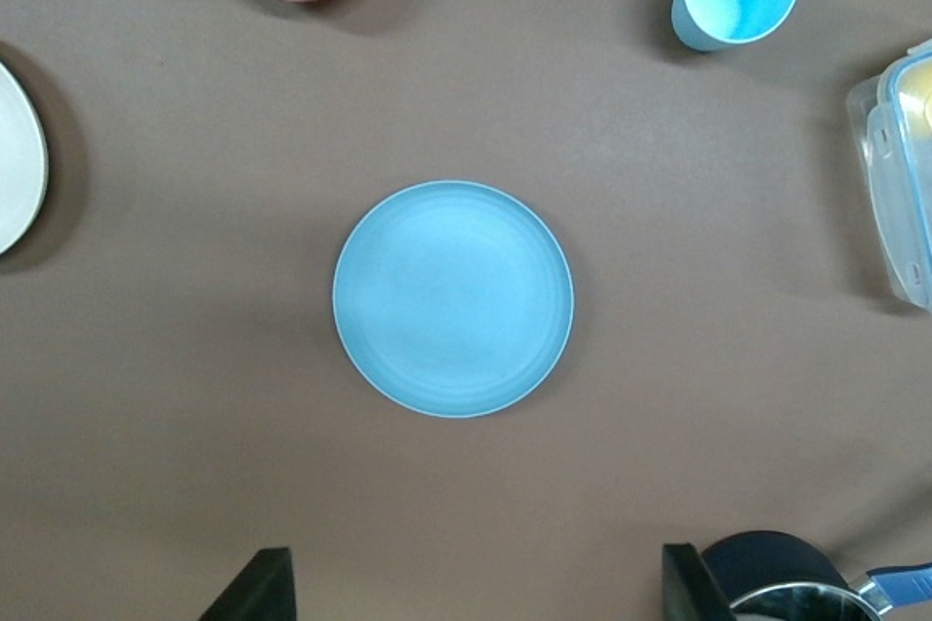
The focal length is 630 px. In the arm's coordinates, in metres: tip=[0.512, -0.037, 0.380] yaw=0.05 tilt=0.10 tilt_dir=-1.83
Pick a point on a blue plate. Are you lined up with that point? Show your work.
Blue plate: at (453, 298)
Where the gripper would land: (518, 300)
Offset right in the image: about -0.055 m
Offset up in the image: about 0.002 m
Image right, in the arm's axes = (cos(yaw), sin(yaw)) = (cos(0.05), sin(0.05)) = (0.999, 0.050)
Image up, in the arm's axes = (-sin(yaw), cos(yaw)) = (-0.050, 0.999)
Move = offset right * image right + offset up * image up = -0.055 * (0.999, 0.050) + 0.002 * (-0.050, 0.999) = (-0.055, -0.001) m
Target = tip + move = (0.512, -0.037) + (-0.055, -0.001) = (0.457, -0.038) m
Distance to move = sqrt((-0.055)^2 + (-0.001)^2) = 0.055 m
Lined up (within 0.02 m)? 0.055 >= 0.02, so no
